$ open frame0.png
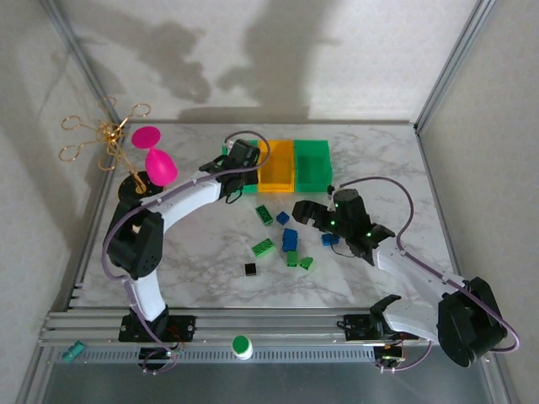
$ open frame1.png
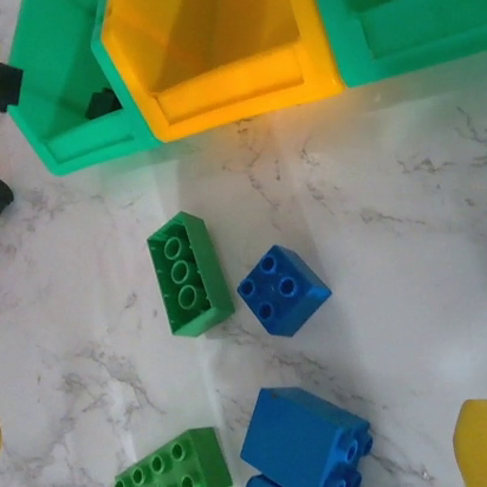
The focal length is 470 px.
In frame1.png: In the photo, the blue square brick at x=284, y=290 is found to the right of the gripper.
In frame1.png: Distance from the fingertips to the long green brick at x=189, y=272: 164 millimeters.
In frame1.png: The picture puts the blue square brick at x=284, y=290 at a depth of 214 millimeters.
